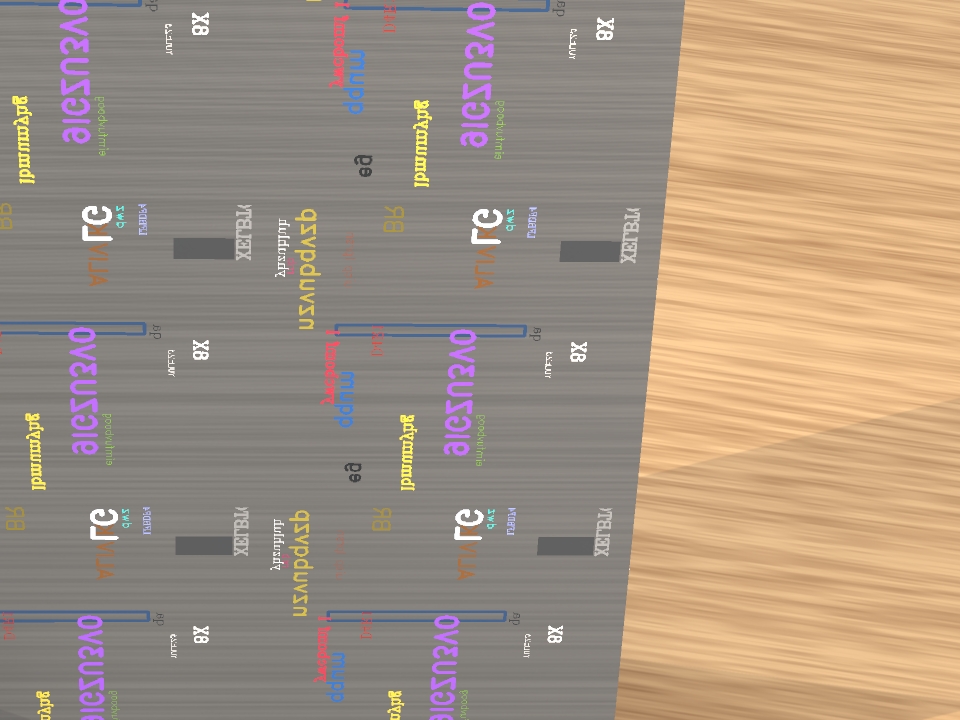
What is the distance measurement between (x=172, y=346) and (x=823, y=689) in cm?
23.7

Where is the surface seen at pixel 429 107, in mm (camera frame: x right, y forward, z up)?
(-12, 778, 58)

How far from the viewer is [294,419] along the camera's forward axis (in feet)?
2.725

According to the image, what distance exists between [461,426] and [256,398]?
0.051 metres

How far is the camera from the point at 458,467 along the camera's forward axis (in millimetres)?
843

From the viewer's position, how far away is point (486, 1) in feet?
2.500

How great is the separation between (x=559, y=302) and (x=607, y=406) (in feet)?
0.113

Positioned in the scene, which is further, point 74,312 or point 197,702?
point 197,702

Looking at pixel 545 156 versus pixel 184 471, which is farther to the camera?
pixel 184 471

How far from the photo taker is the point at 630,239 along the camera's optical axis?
80.4 cm

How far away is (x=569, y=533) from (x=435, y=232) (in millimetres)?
100

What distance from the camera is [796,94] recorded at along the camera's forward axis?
1.199m

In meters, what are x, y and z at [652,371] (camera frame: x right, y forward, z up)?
(0.054, 1.064, -0.004)

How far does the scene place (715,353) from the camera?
1073 mm

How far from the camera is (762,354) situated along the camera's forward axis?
107.4 centimetres

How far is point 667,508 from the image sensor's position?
1010 millimetres

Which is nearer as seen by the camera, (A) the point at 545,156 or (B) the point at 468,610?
(A) the point at 545,156

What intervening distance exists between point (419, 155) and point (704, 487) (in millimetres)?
261

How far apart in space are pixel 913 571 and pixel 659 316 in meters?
0.140

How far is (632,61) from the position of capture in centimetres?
77.4

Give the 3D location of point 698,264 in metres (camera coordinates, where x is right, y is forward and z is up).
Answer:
(0.072, 1.112, 0.031)
